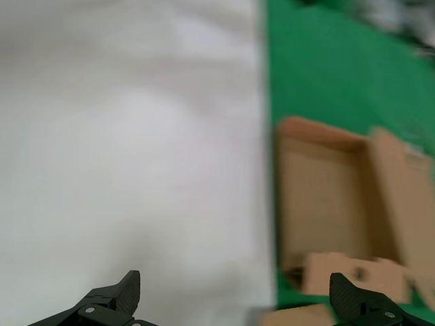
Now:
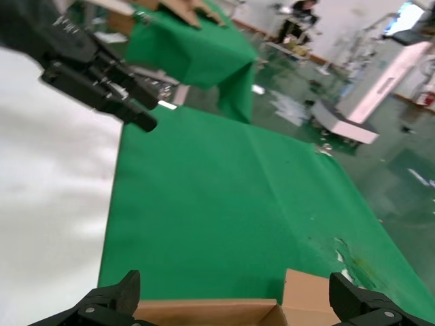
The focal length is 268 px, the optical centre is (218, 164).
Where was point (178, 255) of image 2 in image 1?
[299, 107]
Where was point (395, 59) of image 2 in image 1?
out of view
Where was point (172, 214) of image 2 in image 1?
[294, 82]
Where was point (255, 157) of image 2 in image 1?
[351, 51]
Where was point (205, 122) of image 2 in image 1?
[312, 16]
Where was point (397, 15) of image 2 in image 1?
out of view
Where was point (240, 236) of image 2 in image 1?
[337, 104]
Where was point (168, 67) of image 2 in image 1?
out of view
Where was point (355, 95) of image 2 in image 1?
out of view
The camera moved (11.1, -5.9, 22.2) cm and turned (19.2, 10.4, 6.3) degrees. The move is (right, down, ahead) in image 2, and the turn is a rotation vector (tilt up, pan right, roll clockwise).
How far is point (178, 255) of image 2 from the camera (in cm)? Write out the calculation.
In image 1: (299, 107)
Lens distortion: small
Without the rotation = (299, 107) rotated by (-19.2, -10.4, -6.3) degrees = (245, 193)
Parallax in x = 245 − 178 = 67 px
Pixels from centre = 245 − 218 = 27 px
Depth = (focal length × move right − pixels from centre × move ahead) ÷ parallax = (268 × 11.1 − 27 × 22.2) ÷ 67 = (2974.8 − 599.4) ÷ 67 = 2375.4 ÷ 67 = 35.5 cm
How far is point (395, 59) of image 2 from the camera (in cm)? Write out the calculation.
In image 1: out of view, so can't triangulate
Estimated depth ≈ 214.9 cm
